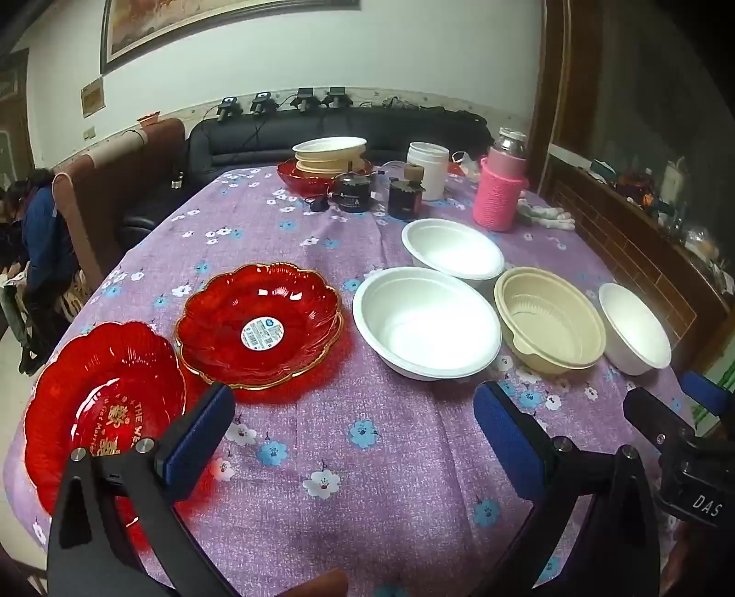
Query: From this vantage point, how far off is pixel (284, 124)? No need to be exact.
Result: 128 centimetres.
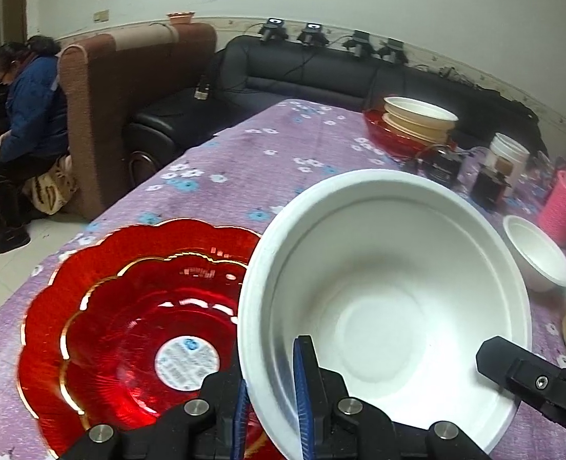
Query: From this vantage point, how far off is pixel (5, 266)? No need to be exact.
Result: 112 centimetres.
